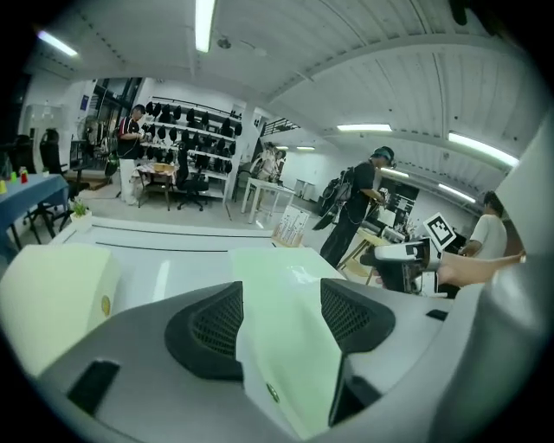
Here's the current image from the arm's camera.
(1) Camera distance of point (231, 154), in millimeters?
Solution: 2507 mm
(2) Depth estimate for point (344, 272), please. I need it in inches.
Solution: 70.4 in
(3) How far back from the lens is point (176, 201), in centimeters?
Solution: 214.9 cm
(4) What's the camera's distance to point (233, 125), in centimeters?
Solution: 235.6 cm
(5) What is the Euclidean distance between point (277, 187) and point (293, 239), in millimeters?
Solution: 1977 mm
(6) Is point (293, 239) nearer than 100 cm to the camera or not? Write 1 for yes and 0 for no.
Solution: 1
